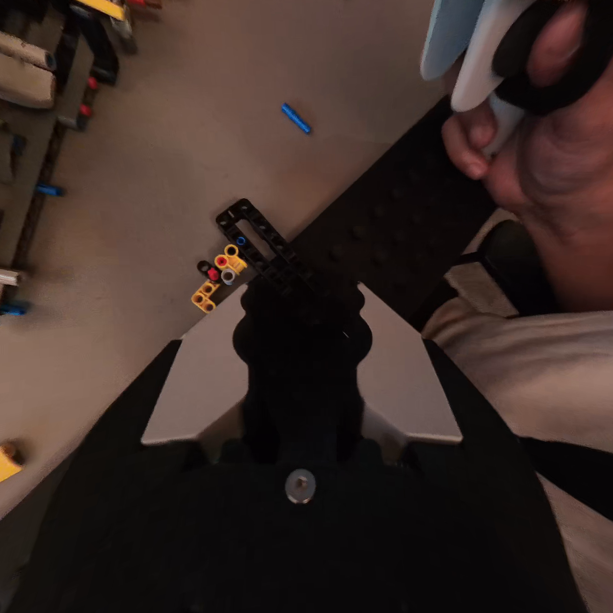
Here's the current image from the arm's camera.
If you measured from the camera, how much farther would point 70,41 be than point 429,363?
(a) 5.6 centimetres
(b) 9.1 centimetres
(c) 24.6 centimetres
(d) 15.0 centimetres
a

What's the spatial distance between the black chair located at 381,225 and the loose blue pin located at 296,118?
(a) 9.5 centimetres
(b) 4.7 centimetres
a

Range to the loose blue pin located at 296,118?
(a) 17.9 centimetres
(b) 26.4 centimetres
(c) 57.7 centimetres
(d) 39.0 centimetres
a

